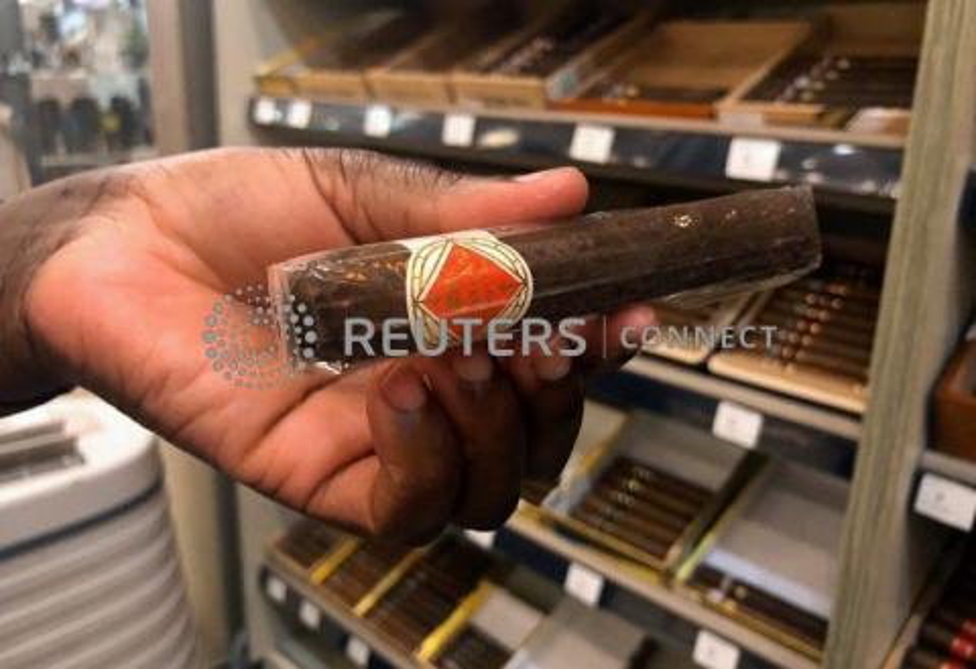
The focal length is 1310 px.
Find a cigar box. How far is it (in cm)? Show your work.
Position in the image: (688, 68)
Opposite edges: (556, 106), (810, 31)
Apparent size = √((810 − 556)² + (106 − 31)²) = 265 px
Actual size ≈ 22.2 cm
Depth = focal length × actual size / apparent size = 1310 × 22.2 / 265 = 109.7 cm
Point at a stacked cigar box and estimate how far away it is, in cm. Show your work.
Position in the image: (649, 491)
Opposite edges: (554, 525), (755, 454)
Apparent size = √((755 − 554)² + (525 − 454)²) = 213 px
Actual size ≈ 17.9 cm
Depth = focal length × actual size / apparent size = 1310 × 17.9 / 213 = 110.1 cm
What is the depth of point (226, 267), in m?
0.744
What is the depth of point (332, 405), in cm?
69.2
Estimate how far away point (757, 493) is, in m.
1.106
